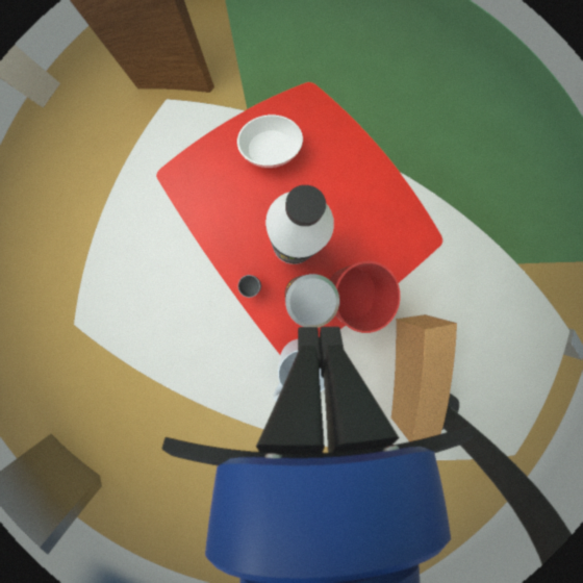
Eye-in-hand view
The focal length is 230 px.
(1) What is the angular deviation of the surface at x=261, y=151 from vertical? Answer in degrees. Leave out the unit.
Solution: 90
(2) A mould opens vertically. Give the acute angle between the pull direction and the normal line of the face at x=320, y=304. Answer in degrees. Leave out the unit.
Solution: 0
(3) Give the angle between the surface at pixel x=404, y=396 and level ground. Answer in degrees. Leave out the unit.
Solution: 90
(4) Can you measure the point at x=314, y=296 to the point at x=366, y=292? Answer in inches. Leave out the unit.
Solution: 6.5
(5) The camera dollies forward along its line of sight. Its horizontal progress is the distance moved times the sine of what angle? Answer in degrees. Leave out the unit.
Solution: 4
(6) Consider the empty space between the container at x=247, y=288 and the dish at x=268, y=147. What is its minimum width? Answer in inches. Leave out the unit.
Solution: 6.6
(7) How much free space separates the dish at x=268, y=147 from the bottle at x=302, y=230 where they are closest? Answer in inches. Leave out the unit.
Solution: 3.5
